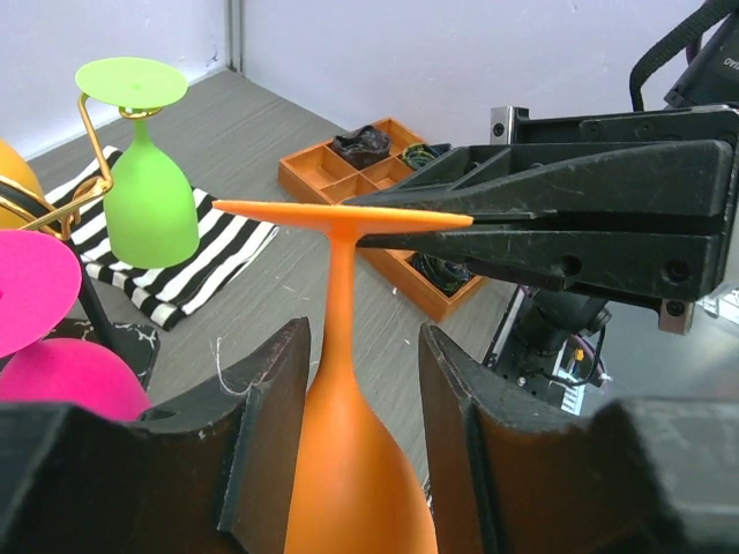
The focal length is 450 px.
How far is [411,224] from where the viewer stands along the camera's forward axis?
129 millimetres

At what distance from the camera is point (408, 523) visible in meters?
0.147

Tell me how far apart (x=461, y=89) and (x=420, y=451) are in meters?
0.596

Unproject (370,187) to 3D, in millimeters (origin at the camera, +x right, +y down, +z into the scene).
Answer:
(0, -143, 711)

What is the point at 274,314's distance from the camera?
1.888ft

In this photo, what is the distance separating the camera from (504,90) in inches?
29.27

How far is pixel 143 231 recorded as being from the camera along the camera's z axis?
1.306 ft

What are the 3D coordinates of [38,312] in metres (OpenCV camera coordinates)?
(-0.147, 0.015, 0.198)

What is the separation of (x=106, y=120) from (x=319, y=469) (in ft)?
2.658

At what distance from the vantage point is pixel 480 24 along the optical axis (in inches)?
27.52

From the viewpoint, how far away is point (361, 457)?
13.9cm

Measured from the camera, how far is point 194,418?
0.069 m

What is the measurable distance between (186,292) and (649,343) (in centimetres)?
66.6

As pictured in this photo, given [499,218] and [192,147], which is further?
[192,147]

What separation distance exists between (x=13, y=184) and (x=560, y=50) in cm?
69.9

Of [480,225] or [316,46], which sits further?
[316,46]

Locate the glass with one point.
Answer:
(345, 463)

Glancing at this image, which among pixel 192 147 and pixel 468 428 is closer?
pixel 468 428
